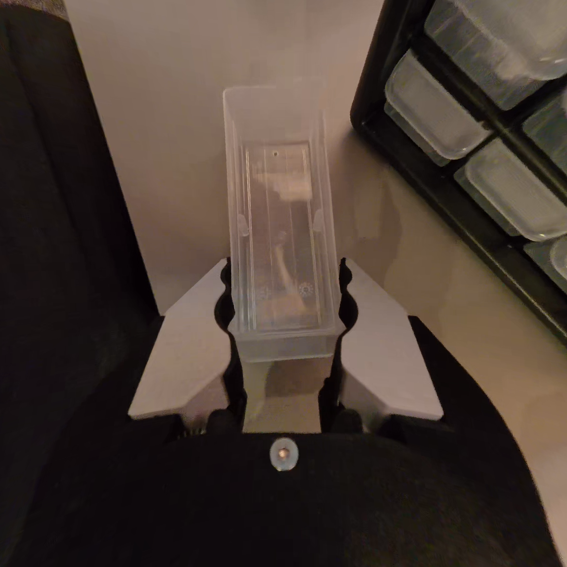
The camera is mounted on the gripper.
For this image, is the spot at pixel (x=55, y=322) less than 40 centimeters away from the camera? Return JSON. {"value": true}
